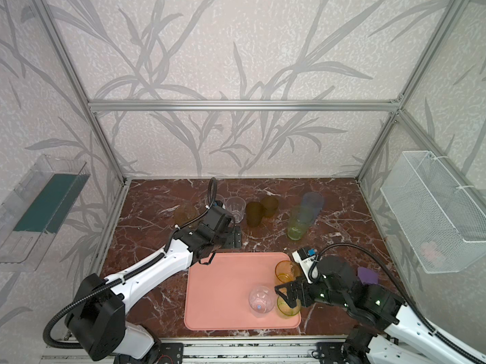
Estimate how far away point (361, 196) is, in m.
1.173
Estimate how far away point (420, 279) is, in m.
0.897
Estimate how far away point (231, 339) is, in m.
0.802
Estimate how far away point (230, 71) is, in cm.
89.4
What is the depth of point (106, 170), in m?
1.156
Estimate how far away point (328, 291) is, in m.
0.610
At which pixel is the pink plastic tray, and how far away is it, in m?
(216, 297), 0.856 m
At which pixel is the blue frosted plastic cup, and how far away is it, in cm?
(312, 203), 100.7 cm
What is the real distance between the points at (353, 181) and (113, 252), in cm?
114.6
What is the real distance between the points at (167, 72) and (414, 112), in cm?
92.0
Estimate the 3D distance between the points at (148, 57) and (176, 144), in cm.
36.9
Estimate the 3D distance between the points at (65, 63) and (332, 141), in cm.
107.5
